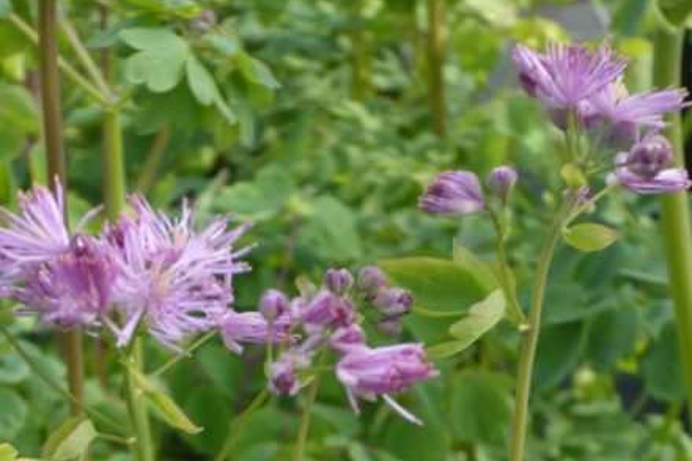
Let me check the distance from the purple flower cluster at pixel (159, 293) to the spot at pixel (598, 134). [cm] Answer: 9.6
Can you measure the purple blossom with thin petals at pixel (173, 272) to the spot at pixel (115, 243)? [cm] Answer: 1.1
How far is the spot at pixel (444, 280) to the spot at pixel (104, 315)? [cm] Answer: 8.6
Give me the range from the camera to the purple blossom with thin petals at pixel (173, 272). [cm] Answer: 46.0
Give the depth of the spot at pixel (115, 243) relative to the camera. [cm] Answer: 45.9
